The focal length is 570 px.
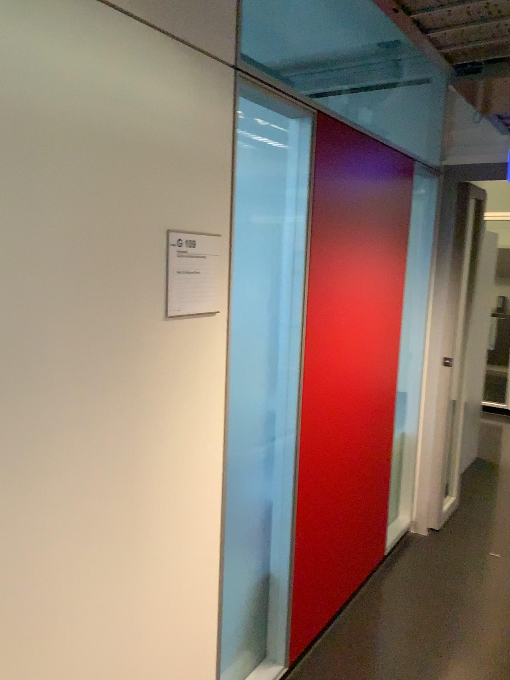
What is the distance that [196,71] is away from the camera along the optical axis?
1407mm

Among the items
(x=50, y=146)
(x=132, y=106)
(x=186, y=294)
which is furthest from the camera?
(x=186, y=294)

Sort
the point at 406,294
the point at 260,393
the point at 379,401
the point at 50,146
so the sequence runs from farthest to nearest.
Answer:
1. the point at 406,294
2. the point at 379,401
3. the point at 260,393
4. the point at 50,146

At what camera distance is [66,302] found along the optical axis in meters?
1.13

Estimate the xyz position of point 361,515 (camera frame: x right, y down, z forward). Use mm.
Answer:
(520, 887, 2744)

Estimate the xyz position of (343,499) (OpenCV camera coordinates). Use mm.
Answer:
(395, 743, 2518)

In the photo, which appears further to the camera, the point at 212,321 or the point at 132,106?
the point at 212,321

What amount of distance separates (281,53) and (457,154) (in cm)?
129

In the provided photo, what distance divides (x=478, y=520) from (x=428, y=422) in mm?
877

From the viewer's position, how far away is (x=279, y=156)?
1.97 m

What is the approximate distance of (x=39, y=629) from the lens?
1.16 metres

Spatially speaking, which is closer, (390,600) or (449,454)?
(390,600)

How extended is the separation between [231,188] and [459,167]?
2.02 metres

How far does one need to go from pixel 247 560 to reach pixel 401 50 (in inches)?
110

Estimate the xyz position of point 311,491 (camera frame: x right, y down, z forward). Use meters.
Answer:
(0.22, 0.61, 2.16)

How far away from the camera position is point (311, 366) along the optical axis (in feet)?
6.78

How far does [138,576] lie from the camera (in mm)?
1406

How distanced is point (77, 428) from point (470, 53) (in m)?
1.66

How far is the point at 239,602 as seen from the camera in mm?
1847

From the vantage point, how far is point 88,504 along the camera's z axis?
4.07 ft

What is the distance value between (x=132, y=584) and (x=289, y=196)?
131cm

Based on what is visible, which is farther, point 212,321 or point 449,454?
point 449,454

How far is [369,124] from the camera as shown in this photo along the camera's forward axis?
11.0ft
